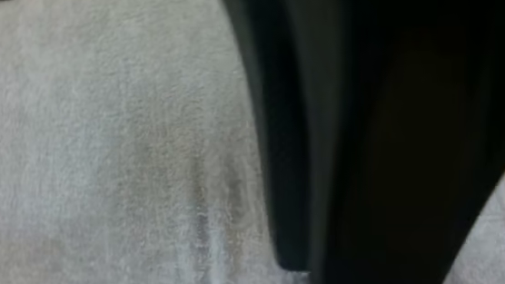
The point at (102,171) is 0 millimetres above the table.
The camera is 333 millimetres above the table.
